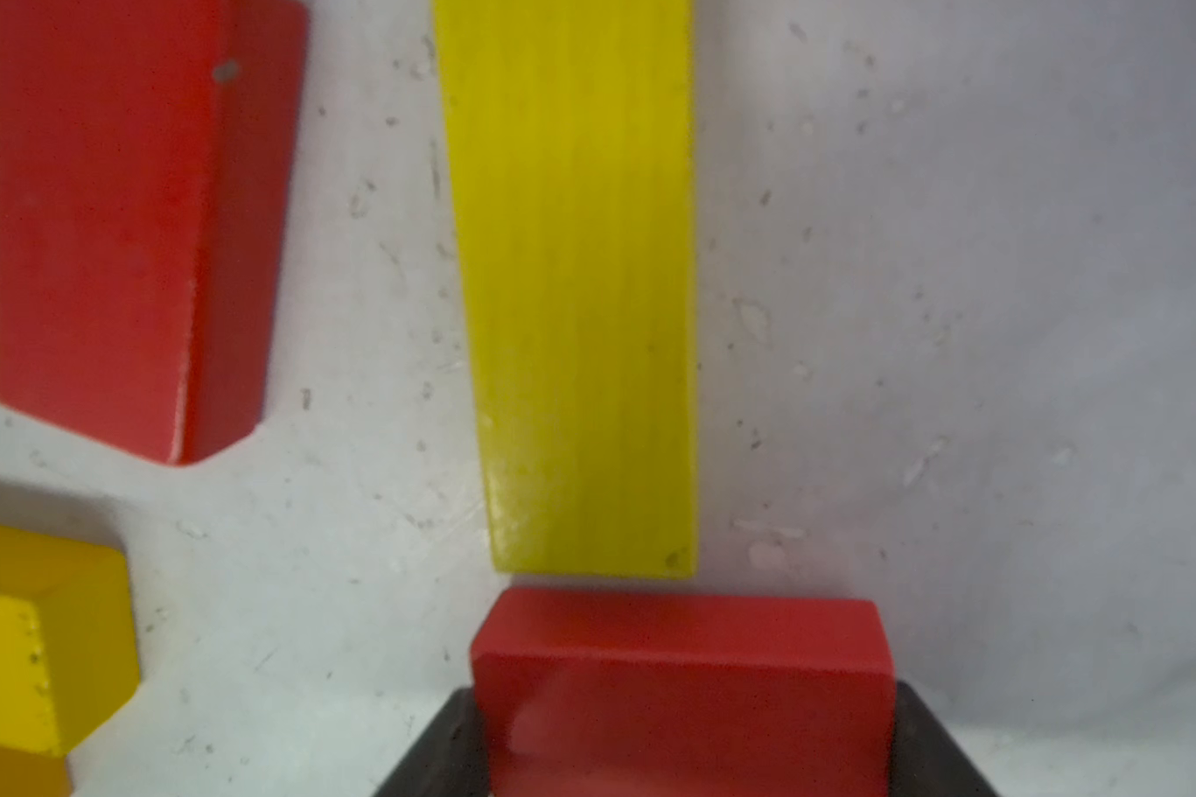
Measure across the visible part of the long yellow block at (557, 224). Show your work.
Physical span ≈ 2.9 cm
Opposite edges: (456, 225), (694, 223)
Span in pixels = √((694 − 456)² + (225 − 223)²) = 238 px
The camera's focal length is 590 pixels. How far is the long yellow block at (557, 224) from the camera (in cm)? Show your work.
Depth = focal length × physical span ÷ span in pixels = 590 × 2.9 ÷ 238 = 7.2 cm
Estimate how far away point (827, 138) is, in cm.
7.9
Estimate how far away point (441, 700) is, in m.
0.108
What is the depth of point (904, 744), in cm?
8.1
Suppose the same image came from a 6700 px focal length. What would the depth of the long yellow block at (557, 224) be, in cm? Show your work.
Depth = focal length × physical span ÷ span in pixels = 6700 × 2.9 ÷ 238 = 81.6 cm
